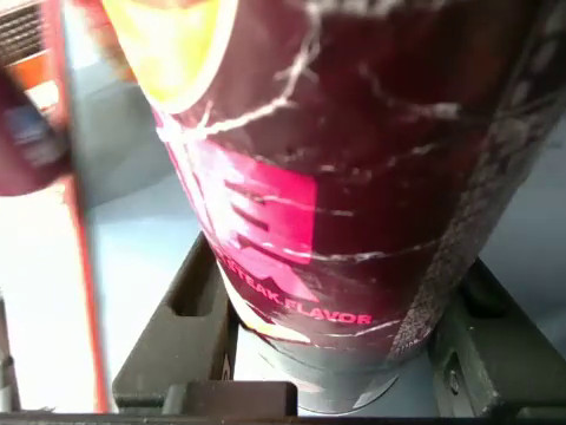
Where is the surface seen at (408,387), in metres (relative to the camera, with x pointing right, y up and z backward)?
(0.061, -0.084, -0.182)

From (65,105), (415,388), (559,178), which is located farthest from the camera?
(65,105)

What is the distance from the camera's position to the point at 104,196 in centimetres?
27.2

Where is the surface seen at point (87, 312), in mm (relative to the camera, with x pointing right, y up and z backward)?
(-112, -58, -226)

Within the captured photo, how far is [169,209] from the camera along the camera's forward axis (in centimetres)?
25.8

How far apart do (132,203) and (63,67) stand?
0.192 meters

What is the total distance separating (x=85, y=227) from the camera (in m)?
0.260

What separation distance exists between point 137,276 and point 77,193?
0.091 m

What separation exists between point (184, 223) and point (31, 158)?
90 mm

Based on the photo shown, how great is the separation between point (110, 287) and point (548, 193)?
27.3cm

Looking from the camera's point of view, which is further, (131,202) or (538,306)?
(131,202)

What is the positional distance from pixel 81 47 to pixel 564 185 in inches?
16.60

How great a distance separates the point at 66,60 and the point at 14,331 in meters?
0.259

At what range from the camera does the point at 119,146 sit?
11.65 inches

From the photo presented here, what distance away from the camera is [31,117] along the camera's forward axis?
209mm

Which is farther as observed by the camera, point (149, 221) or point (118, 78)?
point (118, 78)

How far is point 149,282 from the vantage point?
0.230 m

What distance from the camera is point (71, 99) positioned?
1.104 ft

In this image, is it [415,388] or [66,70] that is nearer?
[415,388]

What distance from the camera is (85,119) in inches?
12.56

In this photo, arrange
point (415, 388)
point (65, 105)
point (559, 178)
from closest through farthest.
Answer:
point (415, 388)
point (559, 178)
point (65, 105)

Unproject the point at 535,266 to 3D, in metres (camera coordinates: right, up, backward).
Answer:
(0.143, -0.030, -0.210)

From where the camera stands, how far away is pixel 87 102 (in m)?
0.331
